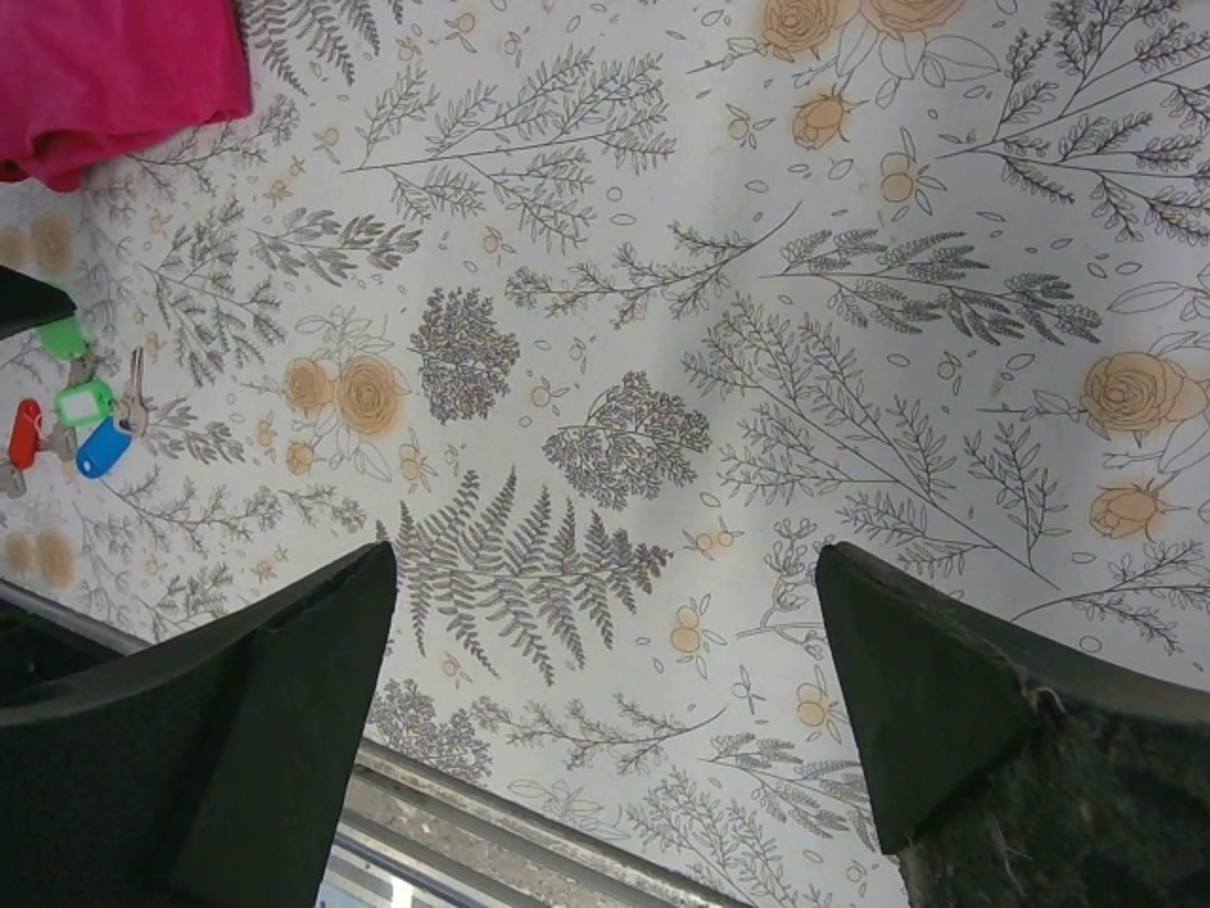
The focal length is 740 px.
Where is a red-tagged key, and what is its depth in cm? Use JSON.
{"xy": [27, 426], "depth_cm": 48.0}
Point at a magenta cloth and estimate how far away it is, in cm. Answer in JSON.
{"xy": [103, 76], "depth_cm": 37.9}
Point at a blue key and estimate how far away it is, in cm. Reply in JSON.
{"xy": [106, 443], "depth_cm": 44.7}
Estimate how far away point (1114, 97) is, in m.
0.235
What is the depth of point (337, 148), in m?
0.359
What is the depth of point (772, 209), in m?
0.281
